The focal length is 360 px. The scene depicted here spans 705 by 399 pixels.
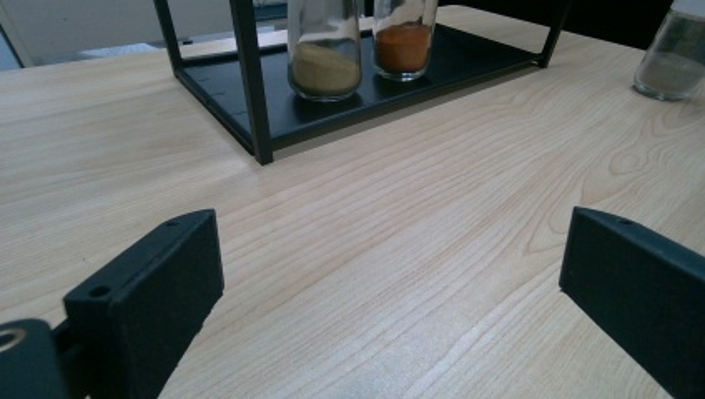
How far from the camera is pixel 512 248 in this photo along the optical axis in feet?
0.76

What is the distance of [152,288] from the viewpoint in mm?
66

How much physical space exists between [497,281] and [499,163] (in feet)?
0.43

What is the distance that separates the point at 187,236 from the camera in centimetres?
7.8

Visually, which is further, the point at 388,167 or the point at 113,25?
the point at 113,25

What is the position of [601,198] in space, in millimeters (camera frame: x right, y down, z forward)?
(191, -1, 275)

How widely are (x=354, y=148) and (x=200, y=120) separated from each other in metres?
0.15

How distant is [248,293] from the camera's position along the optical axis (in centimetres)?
19.9

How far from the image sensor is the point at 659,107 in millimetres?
408

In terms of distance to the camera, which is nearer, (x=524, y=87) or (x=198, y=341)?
(x=198, y=341)

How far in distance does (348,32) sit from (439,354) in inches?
10.60

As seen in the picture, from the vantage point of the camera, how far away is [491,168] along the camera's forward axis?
11.83 inches

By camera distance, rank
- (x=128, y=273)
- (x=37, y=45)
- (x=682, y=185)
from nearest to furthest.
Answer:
(x=128, y=273) < (x=682, y=185) < (x=37, y=45)

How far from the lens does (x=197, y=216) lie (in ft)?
0.28

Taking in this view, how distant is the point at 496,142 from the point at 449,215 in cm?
12.2

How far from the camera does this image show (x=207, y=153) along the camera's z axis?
301 millimetres

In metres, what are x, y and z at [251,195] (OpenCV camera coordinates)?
(-0.073, -0.004, 0.264)
